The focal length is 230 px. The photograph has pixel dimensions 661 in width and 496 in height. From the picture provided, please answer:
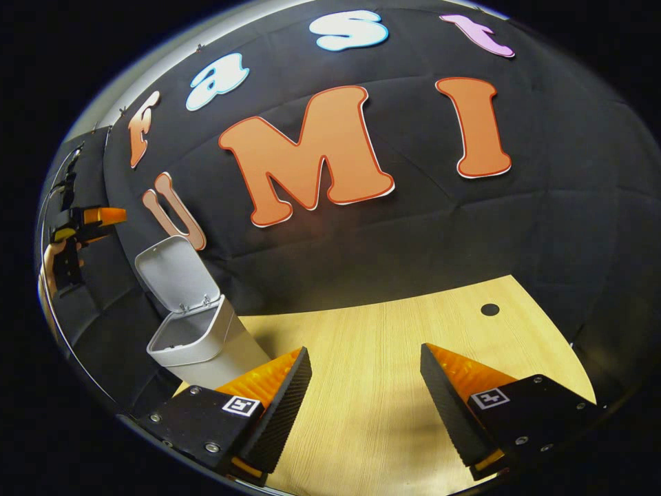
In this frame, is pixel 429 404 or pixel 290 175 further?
pixel 290 175

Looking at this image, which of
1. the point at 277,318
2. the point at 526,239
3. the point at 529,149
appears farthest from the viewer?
the point at 277,318

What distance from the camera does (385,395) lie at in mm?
439

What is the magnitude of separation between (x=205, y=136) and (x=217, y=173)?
6.31 inches

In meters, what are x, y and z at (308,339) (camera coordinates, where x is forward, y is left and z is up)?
(0.748, 0.086, -0.372)

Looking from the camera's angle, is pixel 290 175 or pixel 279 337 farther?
pixel 279 337

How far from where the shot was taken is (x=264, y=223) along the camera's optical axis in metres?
0.674

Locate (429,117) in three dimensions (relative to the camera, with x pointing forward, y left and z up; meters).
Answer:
(0.461, -0.250, 0.403)

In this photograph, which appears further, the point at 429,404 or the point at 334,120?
the point at 334,120

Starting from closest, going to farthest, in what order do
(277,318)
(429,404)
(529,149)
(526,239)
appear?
(429,404) → (529,149) → (526,239) → (277,318)

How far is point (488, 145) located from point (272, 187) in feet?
2.140

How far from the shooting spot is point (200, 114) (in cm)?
51.0

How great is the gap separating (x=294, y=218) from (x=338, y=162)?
8.89 inches

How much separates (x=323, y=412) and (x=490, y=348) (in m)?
0.502

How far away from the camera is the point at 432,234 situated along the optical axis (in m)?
0.642

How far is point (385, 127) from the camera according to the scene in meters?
0.495

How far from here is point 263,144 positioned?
547 mm

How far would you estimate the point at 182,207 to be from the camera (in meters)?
0.664

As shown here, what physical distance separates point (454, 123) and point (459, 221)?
1.122ft

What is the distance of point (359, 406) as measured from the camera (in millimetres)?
427

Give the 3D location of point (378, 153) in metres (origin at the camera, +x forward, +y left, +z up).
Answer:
(0.537, -0.120, 0.285)

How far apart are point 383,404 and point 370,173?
2.241 feet

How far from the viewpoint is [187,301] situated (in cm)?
53.3
